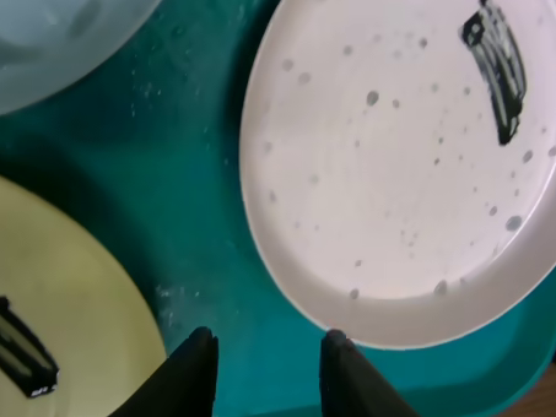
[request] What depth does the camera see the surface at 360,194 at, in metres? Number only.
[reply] 0.175
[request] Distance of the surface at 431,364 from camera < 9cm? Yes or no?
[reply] No
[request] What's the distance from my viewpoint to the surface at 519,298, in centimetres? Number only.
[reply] 20.1
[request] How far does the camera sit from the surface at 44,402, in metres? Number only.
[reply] 0.143
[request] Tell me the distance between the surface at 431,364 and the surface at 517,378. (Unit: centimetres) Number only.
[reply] 5.9
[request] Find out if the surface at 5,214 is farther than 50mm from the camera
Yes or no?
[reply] Yes
